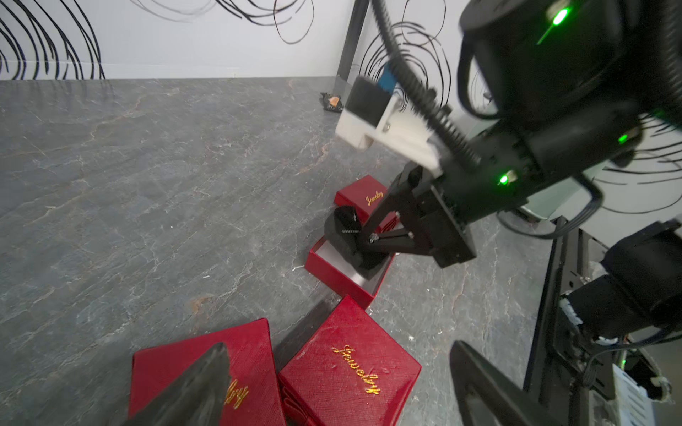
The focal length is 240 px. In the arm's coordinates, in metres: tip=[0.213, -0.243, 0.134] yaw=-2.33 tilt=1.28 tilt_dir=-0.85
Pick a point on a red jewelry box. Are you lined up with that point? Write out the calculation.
Red jewelry box: at (349, 379)
Going straight down, the gripper lands at: (297, 401)
Offset right in the picture ≈ 0.037 m
Offset up in the picture ≈ 0.015 m
Picture right, in the arm's axes = (cos(yaw), sin(yaw)) = (cos(-2.33), sin(-2.33)) = (-0.688, -0.725)
Picture up, in the arm's axes = (-sin(yaw), cos(yaw)) = (0.725, -0.688)
Move = offset right × picture right + offset up × picture up = 0.037 × (-0.688, -0.725) + 0.015 × (0.725, -0.688) = (-0.015, -0.037) m
Target = tip + move = (0.213, -0.243) + (-0.015, -0.037) = (0.198, -0.280) m
Distance to move = √((-0.015)² + (-0.037)²) = 0.040 m
Lined up (within 0.02 m)? 0.040 ≥ 0.02, so no
